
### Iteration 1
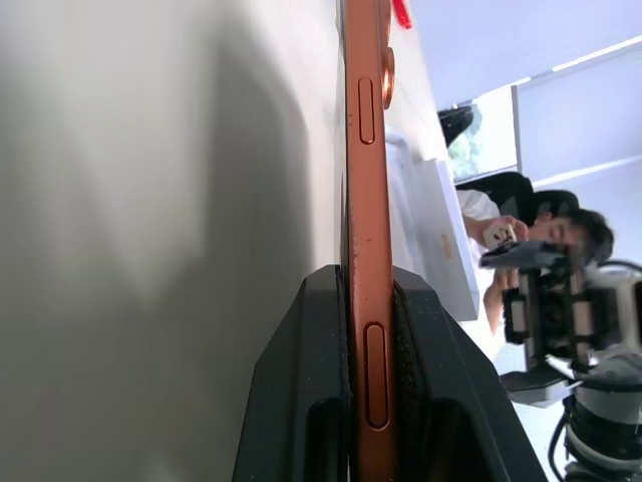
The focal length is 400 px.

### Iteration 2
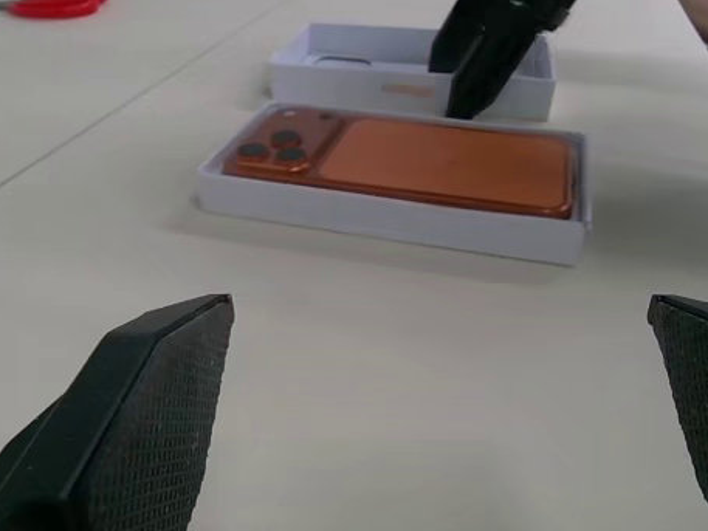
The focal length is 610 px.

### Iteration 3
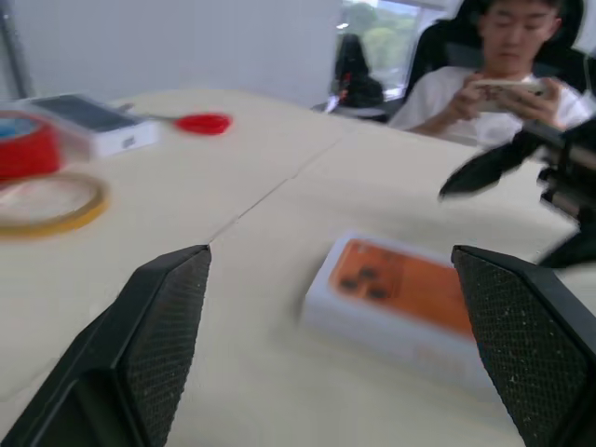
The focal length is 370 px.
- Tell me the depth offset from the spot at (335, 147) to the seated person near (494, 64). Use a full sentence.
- Subtracting the depth of the spot at (335, 147) from that of the seated person near (494, 64) gives 32.8 cm.
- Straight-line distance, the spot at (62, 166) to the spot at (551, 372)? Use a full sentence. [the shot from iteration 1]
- The actual distance between the spot at (62, 166) and the spot at (551, 372) is close to 26.6 cm.
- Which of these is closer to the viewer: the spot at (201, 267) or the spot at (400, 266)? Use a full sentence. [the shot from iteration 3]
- Of the spot at (201, 267) and the spot at (400, 266), the shallower in depth is the spot at (201, 267).
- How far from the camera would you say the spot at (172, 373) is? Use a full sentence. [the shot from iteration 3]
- The range from the camera to the spot at (172, 373) is 7.3 cm.
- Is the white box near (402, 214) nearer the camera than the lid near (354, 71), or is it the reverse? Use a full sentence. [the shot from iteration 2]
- When the white box near (402, 214) and the lid near (354, 71) are compared by distance to the camera, the closer is the white box.
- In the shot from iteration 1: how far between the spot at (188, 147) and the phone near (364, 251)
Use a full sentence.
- A string stretched from the spot at (188, 147) to the phone near (364, 251) would measure 6.8 cm.
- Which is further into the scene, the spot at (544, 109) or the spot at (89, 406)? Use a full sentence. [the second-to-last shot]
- Of the spot at (544, 109) and the spot at (89, 406), the one farther from the camera is the spot at (544, 109).
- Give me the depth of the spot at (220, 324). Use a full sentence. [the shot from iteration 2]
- Along the camera's viewing axis, the spot at (220, 324) is 9.7 cm out.
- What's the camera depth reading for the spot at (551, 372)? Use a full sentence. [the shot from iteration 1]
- The camera is separated from the spot at (551, 372) by 23.9 cm.
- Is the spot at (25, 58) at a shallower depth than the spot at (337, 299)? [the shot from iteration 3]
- No
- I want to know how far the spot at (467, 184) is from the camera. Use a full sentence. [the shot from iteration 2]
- The z-distance from the camera to the spot at (467, 184) is 25.8 cm.
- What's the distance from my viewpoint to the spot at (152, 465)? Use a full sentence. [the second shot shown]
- The spot at (152, 465) sits 7.1 cm from the camera.
